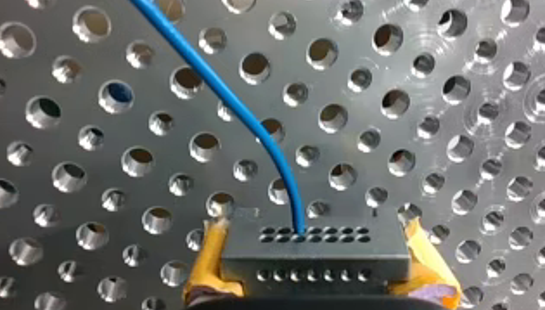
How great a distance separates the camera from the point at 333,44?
154 millimetres

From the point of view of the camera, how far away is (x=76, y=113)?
0.15 meters

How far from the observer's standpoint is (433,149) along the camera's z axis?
0.17 m

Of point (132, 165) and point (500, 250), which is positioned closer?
point (132, 165)

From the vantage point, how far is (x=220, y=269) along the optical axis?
12.1 centimetres

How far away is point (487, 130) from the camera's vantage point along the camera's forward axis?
16.8 centimetres

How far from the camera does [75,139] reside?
0.15 meters

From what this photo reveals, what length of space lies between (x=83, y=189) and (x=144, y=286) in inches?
1.50

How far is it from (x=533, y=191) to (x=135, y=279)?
139 mm

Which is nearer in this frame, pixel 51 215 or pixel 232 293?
pixel 232 293

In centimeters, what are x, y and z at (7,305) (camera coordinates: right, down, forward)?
(-8.3, 4.8, 17.0)

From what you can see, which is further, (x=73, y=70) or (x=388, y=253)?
(x=73, y=70)

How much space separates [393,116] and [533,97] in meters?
0.05

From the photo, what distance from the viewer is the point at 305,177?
166 mm

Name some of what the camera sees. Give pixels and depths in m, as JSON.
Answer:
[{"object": "dark connector", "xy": [315, 248], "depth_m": 0.121}, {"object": "perforated table", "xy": [499, 75], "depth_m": 0.161}]

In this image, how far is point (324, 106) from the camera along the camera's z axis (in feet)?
0.52

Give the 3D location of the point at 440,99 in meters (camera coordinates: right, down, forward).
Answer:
(0.053, -0.018, 0.162)

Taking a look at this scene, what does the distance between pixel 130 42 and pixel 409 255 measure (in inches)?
3.66
